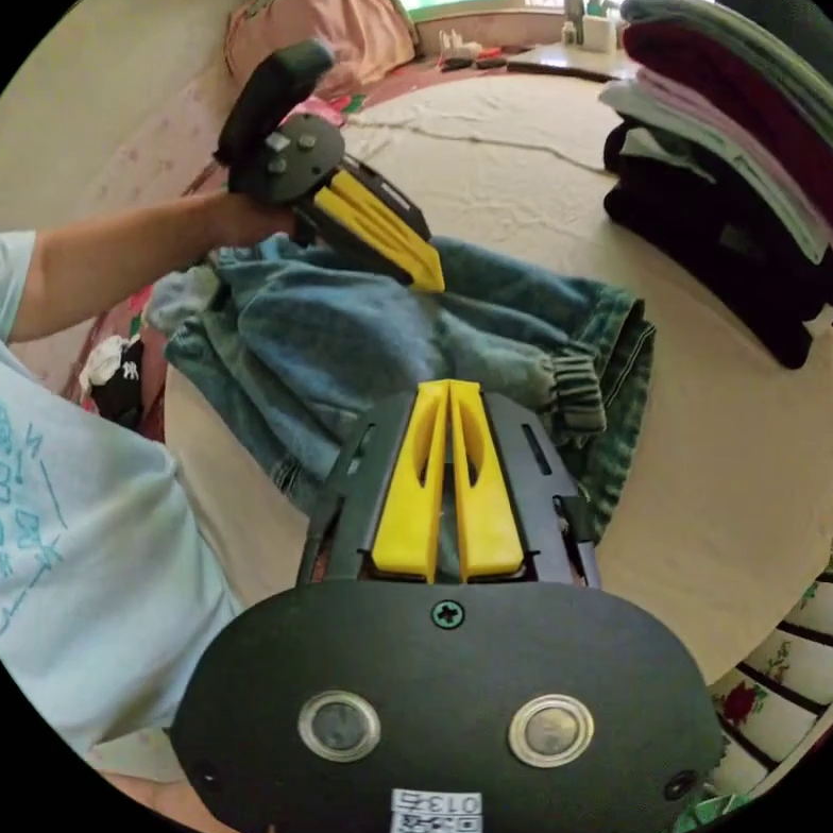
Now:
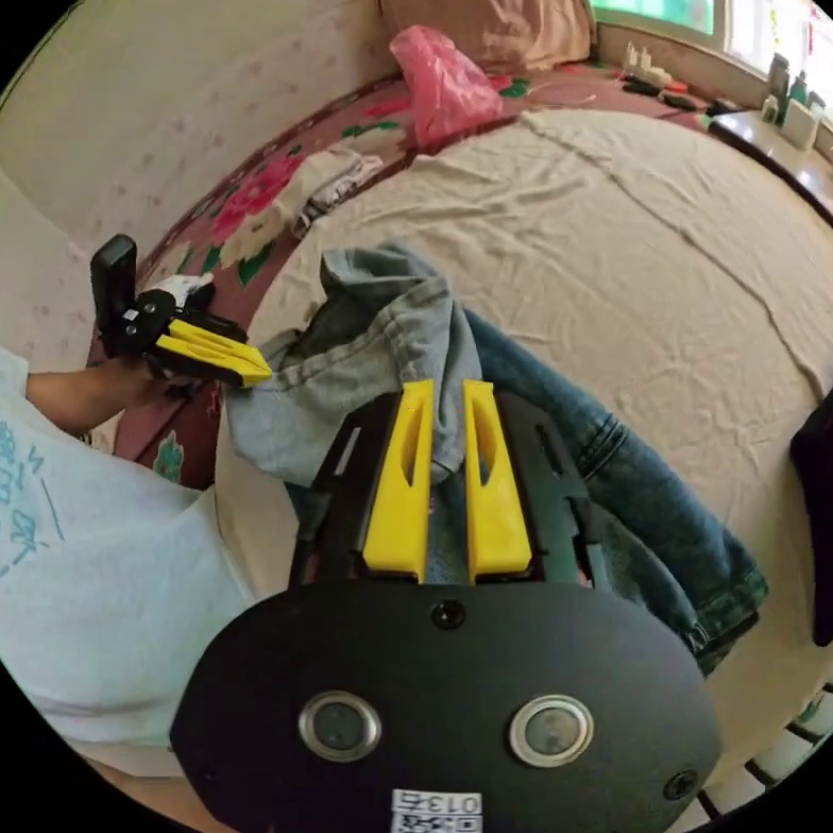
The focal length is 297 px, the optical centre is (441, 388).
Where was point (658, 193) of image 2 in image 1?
[450, 124]
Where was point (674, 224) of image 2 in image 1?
[462, 136]
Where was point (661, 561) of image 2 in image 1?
[497, 309]
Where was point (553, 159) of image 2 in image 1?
[370, 136]
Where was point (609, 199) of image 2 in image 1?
[411, 142]
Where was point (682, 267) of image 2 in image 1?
[470, 156]
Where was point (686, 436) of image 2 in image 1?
[495, 240]
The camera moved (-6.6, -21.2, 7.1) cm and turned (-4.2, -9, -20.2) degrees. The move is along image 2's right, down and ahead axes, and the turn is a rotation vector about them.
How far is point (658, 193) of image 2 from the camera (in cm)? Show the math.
Match in image 1: (450, 124)
Lens distortion: too large to triangulate
Depth ≈ 33.4 cm
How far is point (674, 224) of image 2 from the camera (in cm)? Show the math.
Match in image 1: (462, 136)
Lens distortion: too large to triangulate
Depth ≈ 31.1 cm
